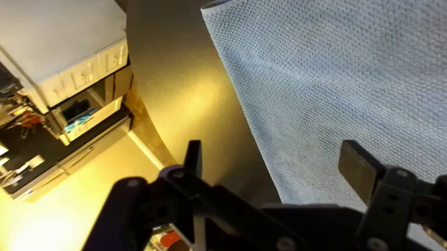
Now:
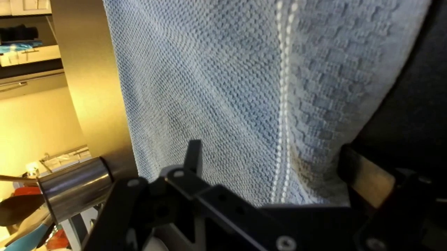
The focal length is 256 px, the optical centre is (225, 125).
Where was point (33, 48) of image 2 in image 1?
[90, 116]
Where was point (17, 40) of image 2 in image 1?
[76, 116]
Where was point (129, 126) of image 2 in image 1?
[265, 157]
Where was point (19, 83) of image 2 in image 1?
[88, 149]
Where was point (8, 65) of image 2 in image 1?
[75, 138]
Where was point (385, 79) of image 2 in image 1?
out of view
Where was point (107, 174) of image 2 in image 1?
hidden
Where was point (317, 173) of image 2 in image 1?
out of view
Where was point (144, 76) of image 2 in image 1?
[281, 115]
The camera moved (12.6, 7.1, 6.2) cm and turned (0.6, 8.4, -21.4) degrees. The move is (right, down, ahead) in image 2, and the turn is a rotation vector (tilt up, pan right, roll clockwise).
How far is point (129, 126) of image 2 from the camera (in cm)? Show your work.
Match in image 1: (265, 157)
Lens distortion: small
With the camera's turn undone = (265, 157) rotated by (-0.6, -8.4, 21.4) degrees = (213, 165)
Parallax in x = 213 - 129 = 84 px
Pixels from centre = 213 - 225 = -12 px
Depth = (focal length * move right - pixels from centre * move ahead) / parallax = (256 * 12.6 - (-12) * 6.2) / 84 = (3225.6 - (-74.4)) / 84 = 3300 / 84 = 39.3 cm
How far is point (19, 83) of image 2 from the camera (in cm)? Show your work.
Match in image 1: (88, 149)
Lens distortion: small
With the camera's turn undone = (88, 149) rotated by (-0.6, -8.4, 21.4) degrees = (36, 90)
Parallax in x = 36 - 19 = 17 px
Pixels from centre = 36 - 225 = -189 px
Depth = (focal length * move right - pixels from centre * move ahead) / parallax = (256 * 12.6 - (-189) * 6.2) / 17 = (3225.6 - (-1171.8)) / 17 = 4397.4 / 17 = 258.7 cm
